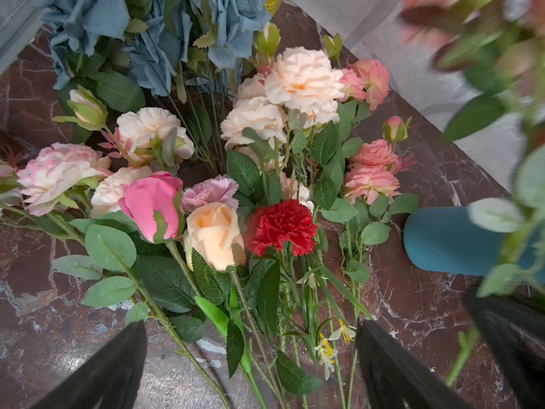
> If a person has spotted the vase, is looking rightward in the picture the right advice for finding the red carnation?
no
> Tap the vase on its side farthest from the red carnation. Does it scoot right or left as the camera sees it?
left
